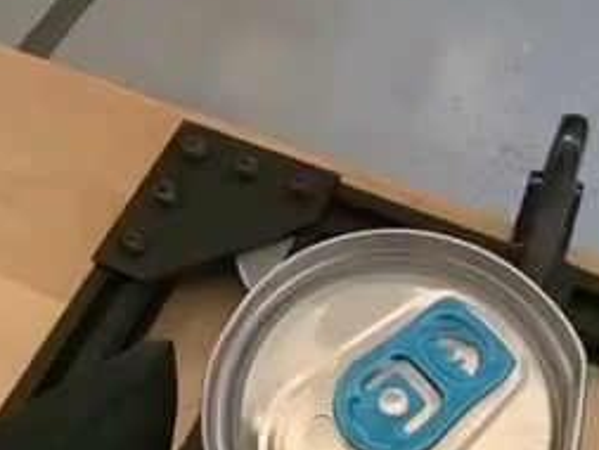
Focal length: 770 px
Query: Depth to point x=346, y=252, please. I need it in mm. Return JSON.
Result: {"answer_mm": 112}
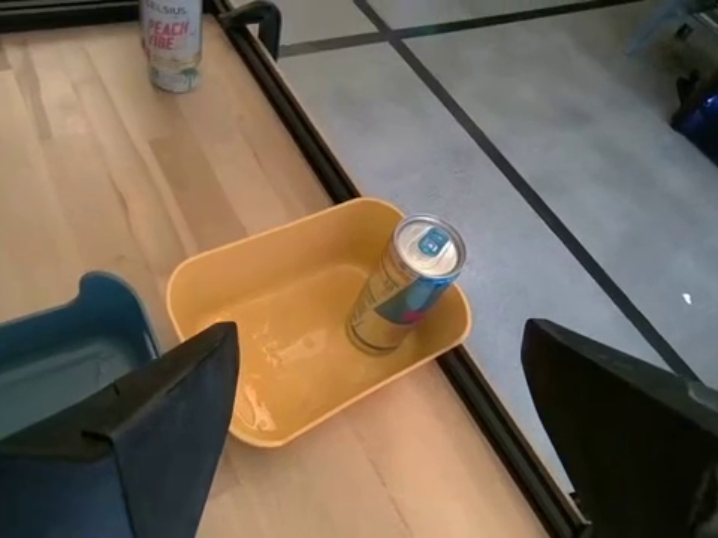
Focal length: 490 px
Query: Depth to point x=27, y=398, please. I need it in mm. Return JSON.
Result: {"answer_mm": 334}
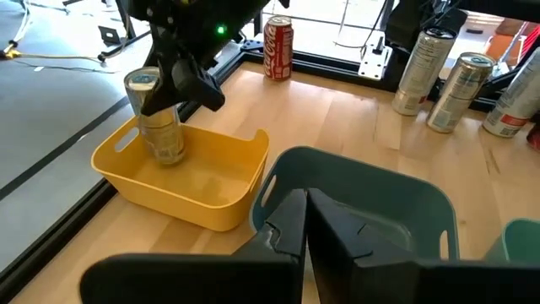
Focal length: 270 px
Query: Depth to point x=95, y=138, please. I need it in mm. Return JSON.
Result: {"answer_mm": 1717}
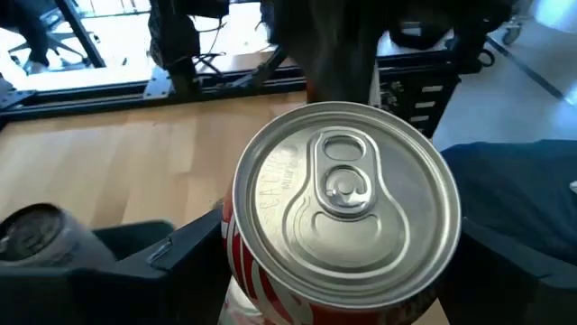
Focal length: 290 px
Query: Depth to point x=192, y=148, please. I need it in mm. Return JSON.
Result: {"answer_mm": 520}
